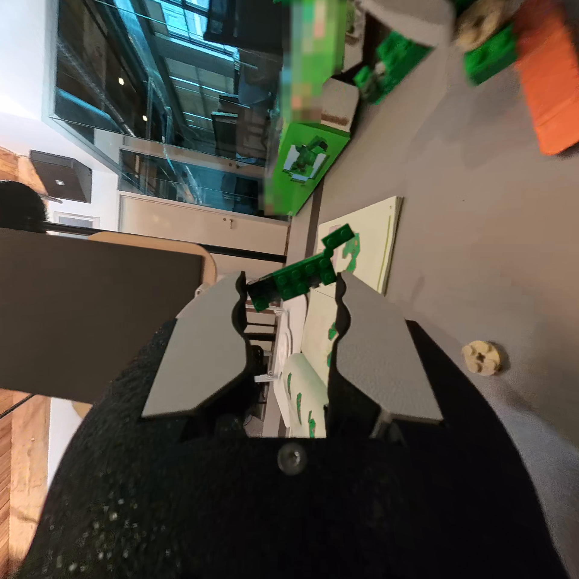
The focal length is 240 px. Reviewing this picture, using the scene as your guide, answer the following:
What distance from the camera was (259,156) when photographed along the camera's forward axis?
3637 millimetres

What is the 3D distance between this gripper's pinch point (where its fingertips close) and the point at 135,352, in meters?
0.392

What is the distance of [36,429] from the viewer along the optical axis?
336.3 centimetres

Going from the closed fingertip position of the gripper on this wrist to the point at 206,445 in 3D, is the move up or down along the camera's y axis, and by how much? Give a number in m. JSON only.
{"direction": "down", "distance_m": 0.042}

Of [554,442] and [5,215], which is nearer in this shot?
[554,442]

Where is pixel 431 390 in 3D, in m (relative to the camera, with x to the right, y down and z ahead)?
(0.039, 0.028, 0.067)

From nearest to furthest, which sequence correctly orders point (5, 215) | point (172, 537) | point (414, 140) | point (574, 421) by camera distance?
point (172, 537), point (574, 421), point (414, 140), point (5, 215)

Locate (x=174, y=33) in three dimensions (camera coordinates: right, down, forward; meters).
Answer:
(-1.958, -4.360, 4.144)

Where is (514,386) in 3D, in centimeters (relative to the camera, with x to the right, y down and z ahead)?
(9.6, 4.1, 10.3)

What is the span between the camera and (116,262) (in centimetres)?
40.5

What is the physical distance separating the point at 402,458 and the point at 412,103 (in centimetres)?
23.8

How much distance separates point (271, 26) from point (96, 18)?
4.415 meters

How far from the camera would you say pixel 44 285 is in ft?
1.368

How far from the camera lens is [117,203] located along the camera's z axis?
3.293m

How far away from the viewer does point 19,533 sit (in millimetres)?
3464

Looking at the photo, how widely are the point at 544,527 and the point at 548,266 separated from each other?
93 mm

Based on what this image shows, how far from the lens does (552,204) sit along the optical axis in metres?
0.098

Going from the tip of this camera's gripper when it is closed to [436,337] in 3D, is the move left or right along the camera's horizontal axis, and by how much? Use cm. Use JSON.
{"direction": "right", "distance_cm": 8.7}

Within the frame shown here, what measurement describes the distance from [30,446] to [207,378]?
532.1 centimetres

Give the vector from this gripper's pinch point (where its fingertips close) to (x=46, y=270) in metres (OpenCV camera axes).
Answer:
(-0.415, -0.024, 0.271)

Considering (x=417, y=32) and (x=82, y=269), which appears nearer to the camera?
(x=417, y=32)

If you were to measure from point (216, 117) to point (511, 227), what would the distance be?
6.045m

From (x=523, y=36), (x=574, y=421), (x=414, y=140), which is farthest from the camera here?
(x=414, y=140)

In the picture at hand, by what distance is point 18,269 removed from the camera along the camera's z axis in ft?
1.373

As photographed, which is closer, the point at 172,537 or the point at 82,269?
the point at 172,537

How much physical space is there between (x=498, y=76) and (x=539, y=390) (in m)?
0.152

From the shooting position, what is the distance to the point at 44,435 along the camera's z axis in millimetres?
3399
